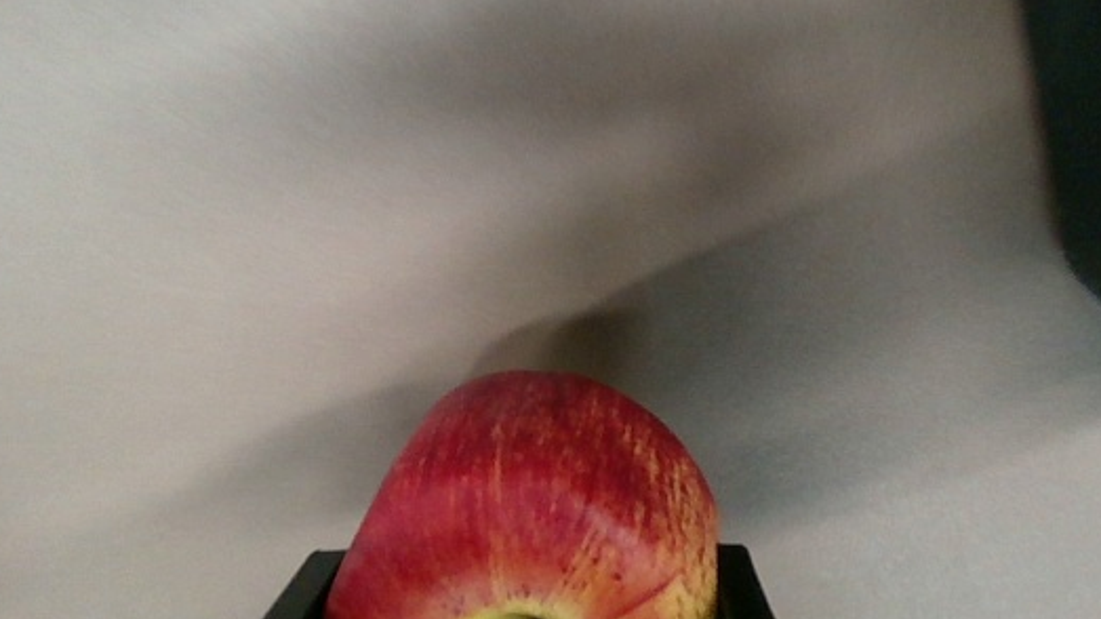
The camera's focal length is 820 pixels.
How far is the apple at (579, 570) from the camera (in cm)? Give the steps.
Physical size: about 6.3 cm
Edges: (339, 570), (714, 570)
Apparent size = 714 - 339 = 375 px
Distance = focal length * physical size / apparent size = 820 * 6.3 / 375 = 13.8 cm
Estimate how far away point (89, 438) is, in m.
0.19
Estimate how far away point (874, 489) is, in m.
0.20
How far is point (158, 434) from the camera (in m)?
0.19
